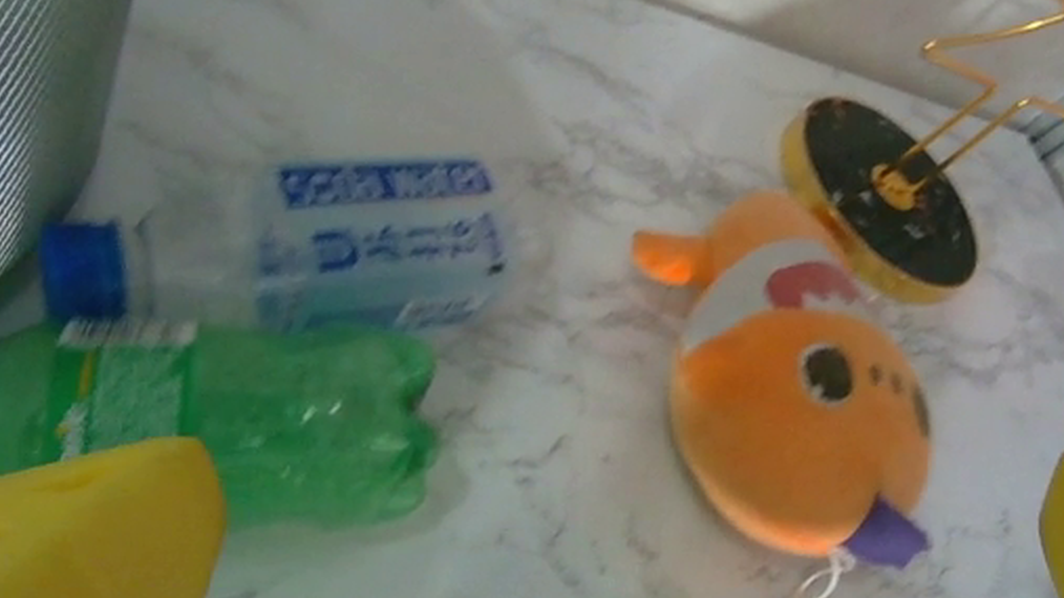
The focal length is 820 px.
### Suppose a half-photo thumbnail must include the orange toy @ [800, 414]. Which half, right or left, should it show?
right

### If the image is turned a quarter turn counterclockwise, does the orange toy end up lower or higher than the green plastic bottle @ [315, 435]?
higher

